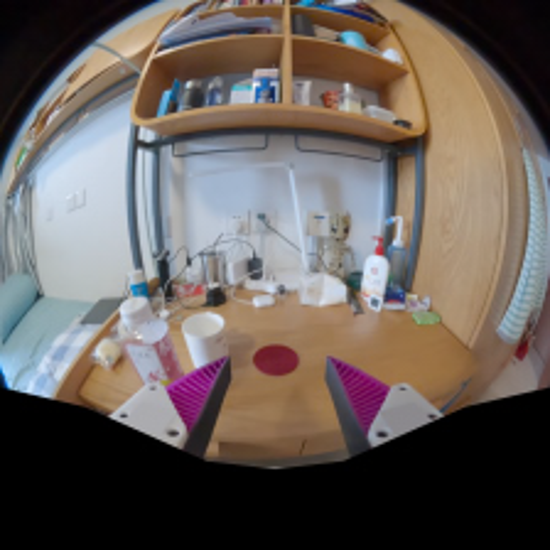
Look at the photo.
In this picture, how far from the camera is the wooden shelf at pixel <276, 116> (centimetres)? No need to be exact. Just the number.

42

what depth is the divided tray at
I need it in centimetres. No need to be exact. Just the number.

Divided tray not found

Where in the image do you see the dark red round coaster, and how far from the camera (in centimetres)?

<276, 359>, 38 cm

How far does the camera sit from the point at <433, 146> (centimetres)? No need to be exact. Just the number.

38

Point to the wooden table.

<295, 398>

